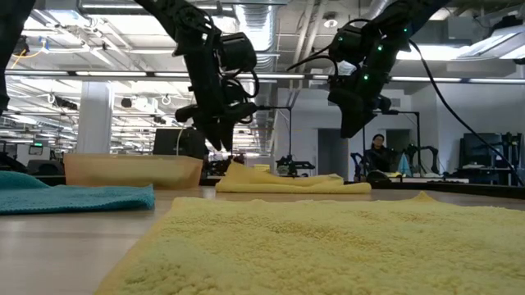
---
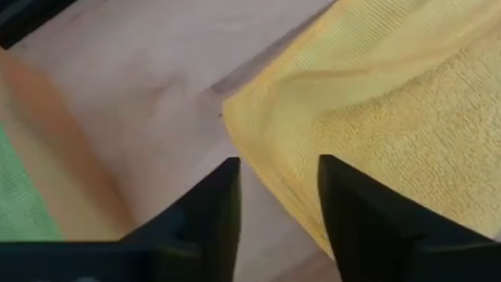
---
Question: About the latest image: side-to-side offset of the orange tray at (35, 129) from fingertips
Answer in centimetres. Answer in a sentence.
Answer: Compared with the fingertips, the orange tray at (35, 129) sits off to the side by 10.5cm to the left.

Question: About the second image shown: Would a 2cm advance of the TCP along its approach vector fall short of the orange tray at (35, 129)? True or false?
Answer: True

